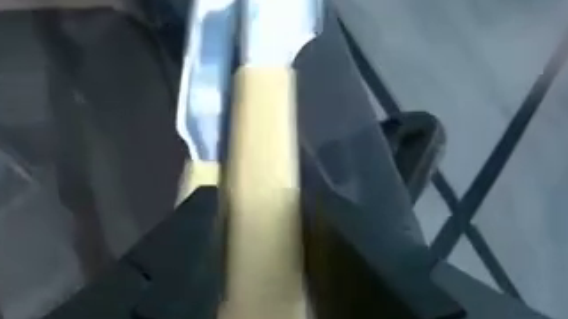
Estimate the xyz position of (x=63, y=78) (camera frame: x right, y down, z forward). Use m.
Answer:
(-0.082, -0.030, 0.204)

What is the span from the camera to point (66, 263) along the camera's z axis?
0.610 feet

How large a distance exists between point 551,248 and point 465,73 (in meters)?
0.676

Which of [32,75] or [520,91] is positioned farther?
[520,91]

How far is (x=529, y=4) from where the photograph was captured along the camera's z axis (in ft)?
9.184

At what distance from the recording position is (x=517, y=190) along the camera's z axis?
2.136 m

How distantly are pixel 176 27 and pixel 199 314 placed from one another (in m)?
0.189

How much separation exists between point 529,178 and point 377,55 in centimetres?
80.3

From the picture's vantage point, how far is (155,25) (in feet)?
0.782

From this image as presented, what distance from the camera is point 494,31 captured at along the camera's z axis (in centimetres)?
246.0

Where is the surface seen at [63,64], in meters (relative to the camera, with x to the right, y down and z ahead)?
(-0.083, -0.035, 0.205)

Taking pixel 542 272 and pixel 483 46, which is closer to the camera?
pixel 542 272

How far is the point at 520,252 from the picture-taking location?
2014 millimetres

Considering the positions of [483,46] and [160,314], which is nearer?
[160,314]

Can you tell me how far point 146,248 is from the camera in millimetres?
77

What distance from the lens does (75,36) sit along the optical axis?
212 mm

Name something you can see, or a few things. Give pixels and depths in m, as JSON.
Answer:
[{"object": "knife", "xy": [256, 57], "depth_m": 0.102}]

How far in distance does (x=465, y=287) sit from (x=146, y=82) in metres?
0.181
